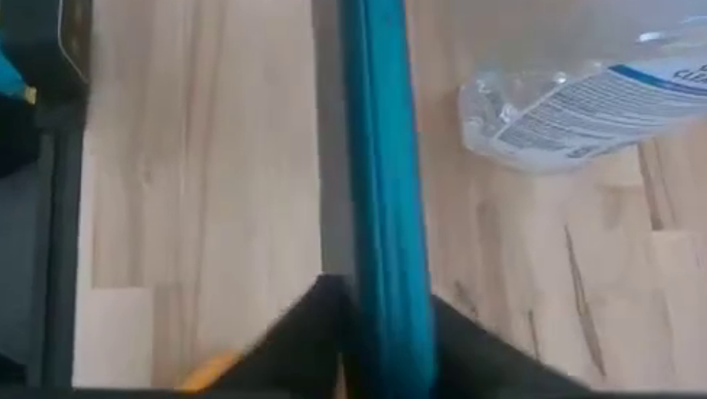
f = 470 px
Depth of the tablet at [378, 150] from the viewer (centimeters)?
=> Around 7.2 centimeters.
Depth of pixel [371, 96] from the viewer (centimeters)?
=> Around 7.3 centimeters.
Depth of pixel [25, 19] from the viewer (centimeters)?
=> Around 18.9 centimeters.
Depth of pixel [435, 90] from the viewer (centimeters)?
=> Around 30.7 centimeters.
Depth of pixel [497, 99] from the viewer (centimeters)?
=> Around 26.4 centimeters.
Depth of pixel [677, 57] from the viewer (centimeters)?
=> Around 19.2 centimeters.
